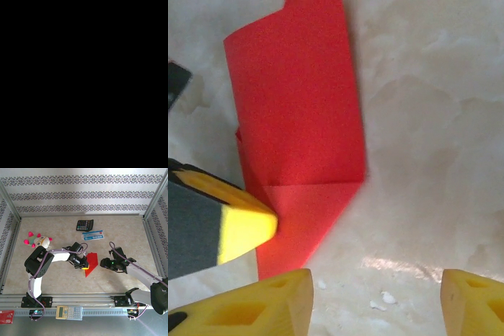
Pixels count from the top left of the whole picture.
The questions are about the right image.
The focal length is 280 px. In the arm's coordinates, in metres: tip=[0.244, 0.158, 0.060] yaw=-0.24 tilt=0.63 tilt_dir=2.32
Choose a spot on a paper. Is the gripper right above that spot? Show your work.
Paper: pixel (300, 116)
Going straight down, the gripper lands at: (431, 238)
Offset right in the image ≈ -0.080 m
Offset up in the image ≈ 0.062 m
Image right, in the arm's axes = (cos(yaw), sin(yaw)) = (cos(-0.24), sin(-0.24)) = (0.971, -0.238)
Image up, in the arm's axes = (-sin(yaw), cos(yaw)) = (0.238, 0.971)
Move = offset right × image right + offset up × image up = -0.080 × (0.971, -0.238) + 0.062 × (0.238, 0.971) = (-0.063, 0.079) m
New position = tip + move = (0.244, 0.158) + (-0.063, 0.079) = (0.181, 0.237) m
Length of the move = √((-0.063)² + 0.079²) = 0.101 m
Lined up (within 0.02 m)? 0.101 ≥ 0.02, so no
